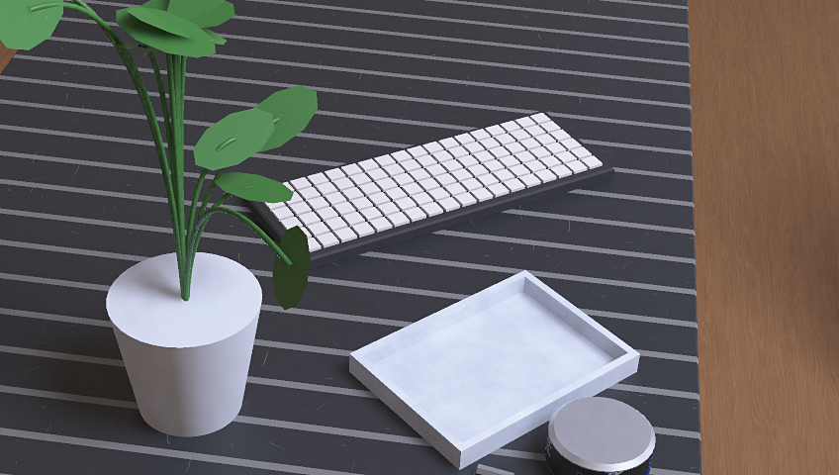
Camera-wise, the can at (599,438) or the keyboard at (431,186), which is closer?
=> the can
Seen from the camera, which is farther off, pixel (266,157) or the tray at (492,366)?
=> pixel (266,157)
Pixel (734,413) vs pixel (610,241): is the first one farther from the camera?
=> yep
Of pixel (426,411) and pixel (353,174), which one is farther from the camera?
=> pixel (353,174)
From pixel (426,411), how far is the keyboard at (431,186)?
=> 0.31 meters
